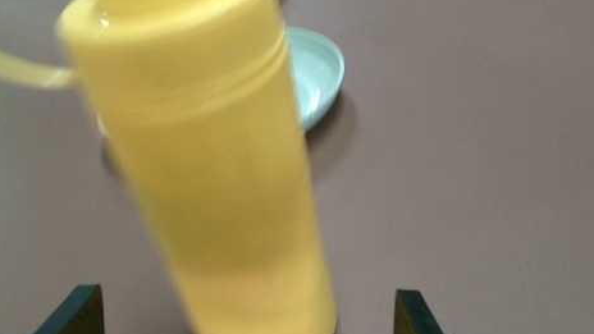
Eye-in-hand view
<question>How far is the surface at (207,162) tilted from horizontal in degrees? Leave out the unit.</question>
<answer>88</answer>
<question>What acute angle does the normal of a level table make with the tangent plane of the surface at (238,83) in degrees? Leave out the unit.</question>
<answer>3</answer>
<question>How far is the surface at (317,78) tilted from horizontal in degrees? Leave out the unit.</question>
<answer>20</answer>
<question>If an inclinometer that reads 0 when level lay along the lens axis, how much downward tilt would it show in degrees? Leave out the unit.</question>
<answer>38</answer>
